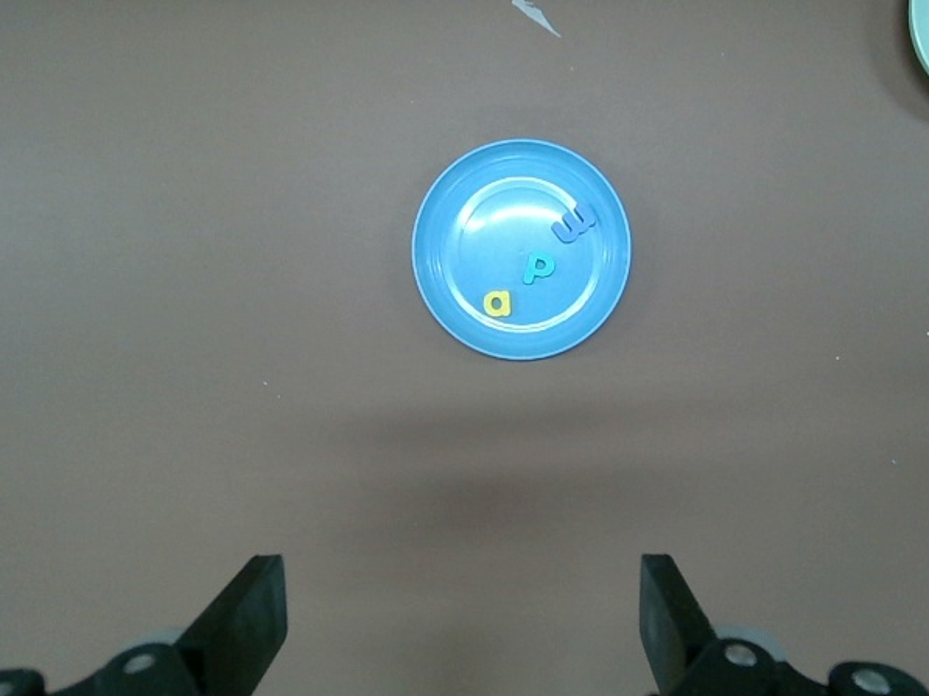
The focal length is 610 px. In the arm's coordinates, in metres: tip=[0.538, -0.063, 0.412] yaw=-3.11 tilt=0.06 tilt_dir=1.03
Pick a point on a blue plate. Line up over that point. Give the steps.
Blue plate: pixel (452, 207)
Going straight down, the gripper lands at: (506, 347)
Error right in the picture ≈ -0.047 m
Error up in the picture ≈ 0.129 m
Picture right, in the arm's axes = (cos(yaw), sin(yaw)) = (cos(-3.11), sin(-3.11)) = (-1.000, -0.032)
Picture up, in the arm's axes = (-sin(yaw), cos(yaw)) = (0.032, -1.000)
Move = error right * picture right + error up * picture up = -0.047 * (-1.000, -0.032) + 0.129 * (0.032, -1.000) = (0.051, -0.127) m
Target = tip + move = (0.538, -0.063) + (0.051, -0.127) = (0.589, -0.190) m
Length of the move = sqrt(0.051^2 + (-0.127)^2) = 0.137 m
Already lined up (within 0.02 m)? 0.137 >= 0.02, so no
